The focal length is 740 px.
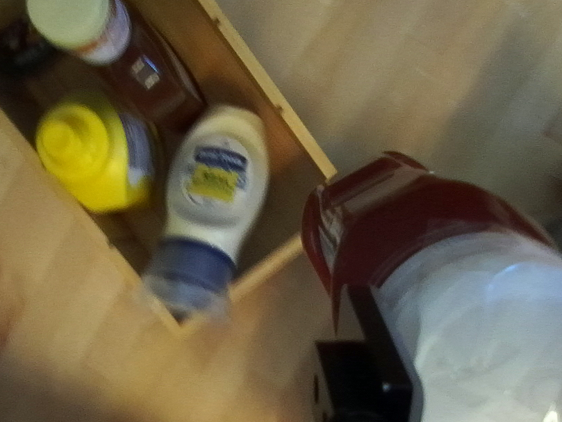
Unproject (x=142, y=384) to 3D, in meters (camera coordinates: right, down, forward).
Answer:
(-0.104, 0.130, 0.531)

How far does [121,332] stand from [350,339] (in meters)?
0.41

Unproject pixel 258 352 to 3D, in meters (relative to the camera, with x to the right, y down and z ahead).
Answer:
(-0.017, 0.104, 0.528)

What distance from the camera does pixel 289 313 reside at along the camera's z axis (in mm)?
527

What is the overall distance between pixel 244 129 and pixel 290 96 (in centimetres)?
6.2

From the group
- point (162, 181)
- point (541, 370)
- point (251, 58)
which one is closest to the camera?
point (541, 370)

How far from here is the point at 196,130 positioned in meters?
0.48

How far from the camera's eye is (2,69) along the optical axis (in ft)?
1.58

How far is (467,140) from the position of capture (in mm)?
524

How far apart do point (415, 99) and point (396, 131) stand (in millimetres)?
24

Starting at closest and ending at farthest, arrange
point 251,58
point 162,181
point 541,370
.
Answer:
point 541,370 < point 251,58 < point 162,181

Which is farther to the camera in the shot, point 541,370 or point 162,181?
point 162,181

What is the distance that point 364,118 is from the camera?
527 mm

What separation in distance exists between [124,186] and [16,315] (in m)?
0.18

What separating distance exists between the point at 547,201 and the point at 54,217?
349 mm

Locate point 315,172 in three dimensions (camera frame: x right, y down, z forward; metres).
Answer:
(0.022, -0.026, 0.516)

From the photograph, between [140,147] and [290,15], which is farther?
[290,15]

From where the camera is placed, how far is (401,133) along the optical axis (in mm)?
525

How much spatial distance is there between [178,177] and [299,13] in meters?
0.15

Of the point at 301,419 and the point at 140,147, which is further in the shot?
the point at 301,419

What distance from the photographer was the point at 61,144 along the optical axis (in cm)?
36.9

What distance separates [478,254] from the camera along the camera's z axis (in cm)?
15.4

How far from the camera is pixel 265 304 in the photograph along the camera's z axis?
528 millimetres
